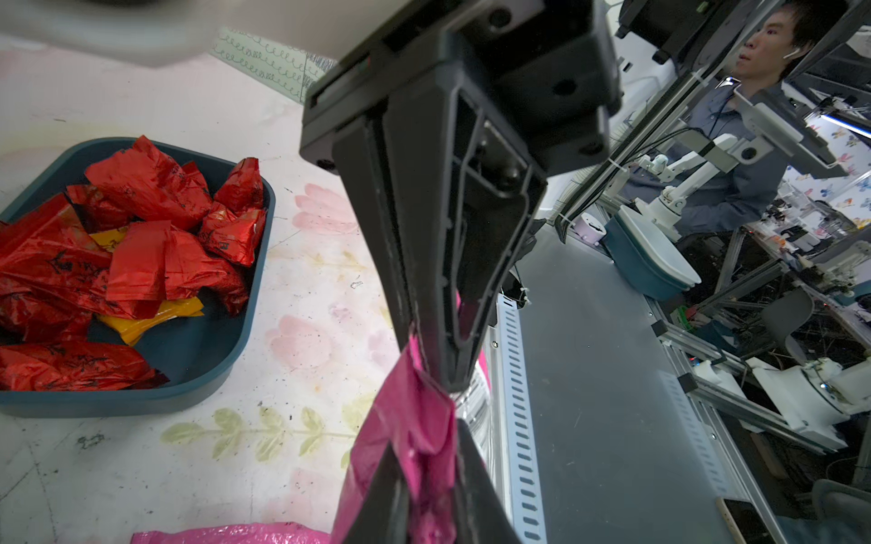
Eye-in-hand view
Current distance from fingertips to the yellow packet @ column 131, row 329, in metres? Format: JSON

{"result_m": 0.275}

